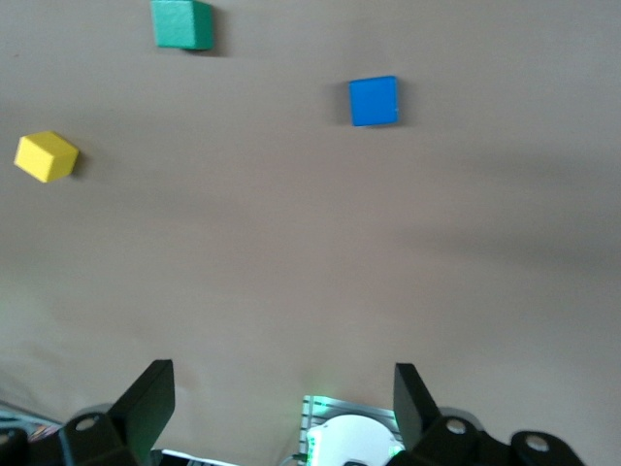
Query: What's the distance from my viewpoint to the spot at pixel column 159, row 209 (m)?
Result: 0.581
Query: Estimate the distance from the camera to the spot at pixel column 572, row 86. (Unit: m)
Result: 0.419
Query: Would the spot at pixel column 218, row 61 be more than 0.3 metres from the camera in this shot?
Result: Yes.
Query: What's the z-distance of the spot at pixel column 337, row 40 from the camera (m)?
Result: 0.441
